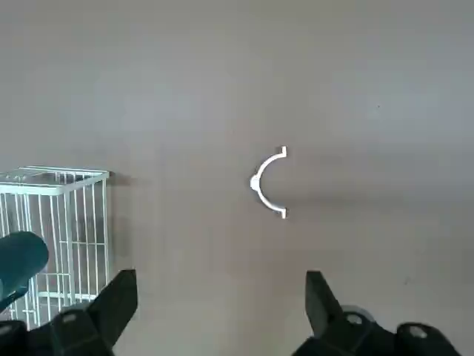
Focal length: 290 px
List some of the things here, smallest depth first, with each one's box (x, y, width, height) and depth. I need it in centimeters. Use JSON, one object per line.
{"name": "white curved plastic handle", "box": [250, 146, 37, 73], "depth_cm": 61.5}
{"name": "white wire basket", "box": [0, 166, 110, 163], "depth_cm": 62.6}

